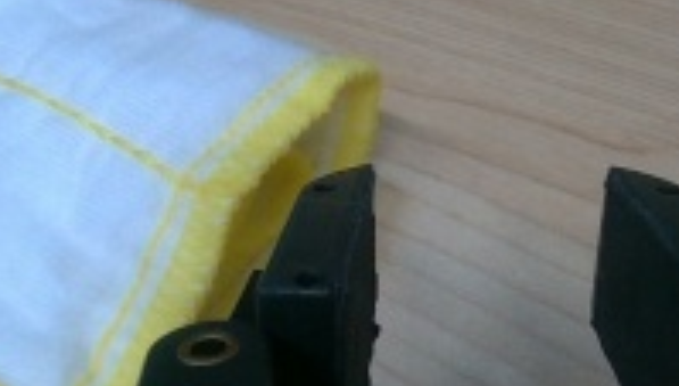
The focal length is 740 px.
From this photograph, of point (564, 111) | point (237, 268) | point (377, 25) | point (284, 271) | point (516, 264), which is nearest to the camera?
point (284, 271)

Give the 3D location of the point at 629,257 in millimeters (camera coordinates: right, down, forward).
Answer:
(35, 8, 87)

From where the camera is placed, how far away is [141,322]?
121 mm

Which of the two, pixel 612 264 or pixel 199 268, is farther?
pixel 199 268

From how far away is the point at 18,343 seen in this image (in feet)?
0.430

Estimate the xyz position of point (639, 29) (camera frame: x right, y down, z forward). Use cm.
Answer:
(7.3, -4.0, 17.5)

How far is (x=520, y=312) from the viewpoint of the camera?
13.5 centimetres

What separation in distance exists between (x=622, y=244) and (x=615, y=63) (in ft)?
0.303

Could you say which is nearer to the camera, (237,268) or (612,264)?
(612,264)

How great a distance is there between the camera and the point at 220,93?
0.443 feet

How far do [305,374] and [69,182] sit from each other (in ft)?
0.252

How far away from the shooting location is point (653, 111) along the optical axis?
0.159 m

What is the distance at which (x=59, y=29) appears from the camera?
154 mm

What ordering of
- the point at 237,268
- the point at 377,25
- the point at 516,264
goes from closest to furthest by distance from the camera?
the point at 237,268, the point at 516,264, the point at 377,25

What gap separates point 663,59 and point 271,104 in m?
0.096

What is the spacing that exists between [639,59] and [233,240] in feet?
0.345

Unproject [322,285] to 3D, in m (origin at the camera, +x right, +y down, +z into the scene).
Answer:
(-0.001, 0.009, 0.073)

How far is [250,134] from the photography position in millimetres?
129

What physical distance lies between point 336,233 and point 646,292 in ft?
0.118

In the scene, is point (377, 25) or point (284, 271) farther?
point (377, 25)

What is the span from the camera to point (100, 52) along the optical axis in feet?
0.484

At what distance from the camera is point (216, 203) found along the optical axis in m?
0.123

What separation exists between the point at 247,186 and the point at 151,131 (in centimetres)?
2.2
